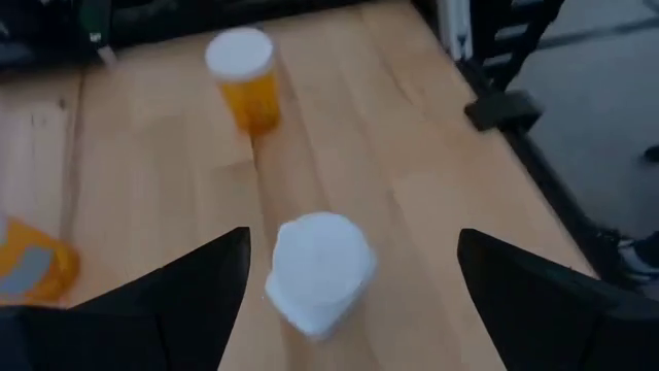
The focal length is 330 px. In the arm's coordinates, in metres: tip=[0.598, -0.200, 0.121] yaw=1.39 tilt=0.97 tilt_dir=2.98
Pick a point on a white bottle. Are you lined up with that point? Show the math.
White bottle: pixel (323, 258)
Spot straight below the gripper: (359, 272)
Offset right in the image ≈ -0.013 m
Offset up in the image ≈ 0.006 m
Image right, in the arm's axes = (cos(yaw), sin(yaw)) = (cos(1.39), sin(1.39)) = (0.180, 0.984)
Image up, in the arm's axes = (-sin(yaw), cos(yaw)) = (-0.984, 0.180)
Move = offset right × image right + offset up × image up = -0.013 × (0.180, 0.984) + 0.006 × (-0.984, 0.180) = (-0.008, -0.012) m
Target = tip + move = (0.598, -0.200) + (-0.008, -0.012) = (0.590, -0.212) m
Distance to move = √((-0.008)² + (-0.012)²) = 0.014 m
Lined up (within 0.02 m)? 0.014 < 0.02, so yes
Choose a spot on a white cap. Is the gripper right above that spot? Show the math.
White cap: pixel (241, 47)
Spot straight below the gripper: (359, 272)
Offset right in the image ≈ -0.071 m
Offset up in the image ≈ 0.156 m
Image right, in the arm's axes = (cos(yaw), sin(yaw)) = (cos(1.39), sin(1.39)) = (0.180, 0.984)
Image up, in the arm's axes = (-sin(yaw), cos(yaw)) = (-0.984, 0.180)
Move = offset right × image right + offset up × image up = -0.071 × (0.180, 0.984) + 0.156 × (-0.984, 0.180) = (-0.166, -0.042) m
Target = tip + move = (0.598, -0.200) + (-0.166, -0.042) = (0.432, -0.242) m
Distance to move = √((-0.166)² + (-0.042)²) = 0.171 m
Lined up (within 0.02 m)? 0.171 ≥ 0.02, so no
